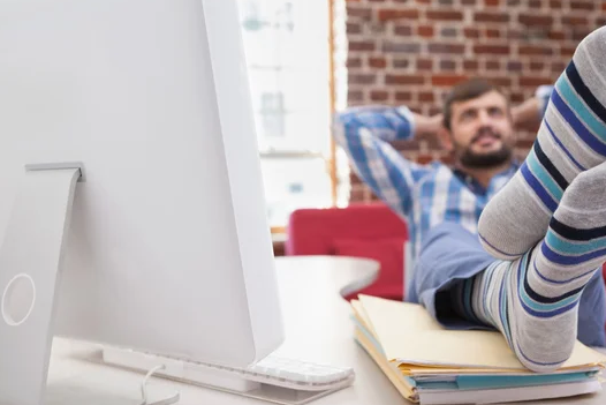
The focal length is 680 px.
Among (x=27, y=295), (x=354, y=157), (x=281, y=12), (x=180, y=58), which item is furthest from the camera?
(x=281, y=12)

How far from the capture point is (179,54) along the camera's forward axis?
0.56m

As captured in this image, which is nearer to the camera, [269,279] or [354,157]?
[269,279]

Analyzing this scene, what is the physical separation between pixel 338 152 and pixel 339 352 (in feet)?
9.09

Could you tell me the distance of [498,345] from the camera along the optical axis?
0.77 meters

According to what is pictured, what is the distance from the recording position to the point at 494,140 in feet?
7.11

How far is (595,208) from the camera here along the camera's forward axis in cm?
61

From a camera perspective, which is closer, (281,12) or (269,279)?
(269,279)

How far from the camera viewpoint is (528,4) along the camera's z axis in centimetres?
371

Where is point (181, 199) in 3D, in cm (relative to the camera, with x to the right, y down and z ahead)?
(-10, 0, 59)

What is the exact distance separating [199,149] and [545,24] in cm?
359

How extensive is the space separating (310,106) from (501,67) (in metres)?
1.06

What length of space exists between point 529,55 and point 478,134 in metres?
1.77

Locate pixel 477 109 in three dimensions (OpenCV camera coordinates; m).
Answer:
(0.57, -0.30, 2.20)

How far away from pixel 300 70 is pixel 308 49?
0.12 meters

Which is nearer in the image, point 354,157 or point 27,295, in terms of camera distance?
point 27,295

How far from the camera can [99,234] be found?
0.66m

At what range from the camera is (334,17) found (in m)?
3.66

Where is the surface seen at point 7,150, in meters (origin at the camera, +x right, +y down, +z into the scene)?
(-0.31, -0.05, 0.72)

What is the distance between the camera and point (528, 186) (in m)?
0.74

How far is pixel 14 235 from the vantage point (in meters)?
0.69

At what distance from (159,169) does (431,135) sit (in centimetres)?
309

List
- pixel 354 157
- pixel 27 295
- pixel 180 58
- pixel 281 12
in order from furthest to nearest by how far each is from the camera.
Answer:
pixel 281 12 > pixel 354 157 > pixel 27 295 > pixel 180 58
